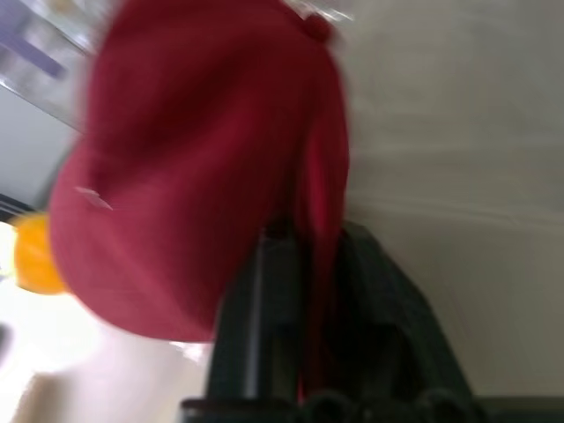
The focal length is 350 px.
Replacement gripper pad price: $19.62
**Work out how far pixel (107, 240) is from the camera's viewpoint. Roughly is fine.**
9 cm

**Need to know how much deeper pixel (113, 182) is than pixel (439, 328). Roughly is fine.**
3 cm

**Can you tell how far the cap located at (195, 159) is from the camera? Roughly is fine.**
8 cm

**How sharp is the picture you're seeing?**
Quite blurry

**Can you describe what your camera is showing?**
A dark red fabric item that looks like a cap is by the dark gripper fingers, with a pale surface and a small orange object behind it.

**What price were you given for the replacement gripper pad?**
$19.62

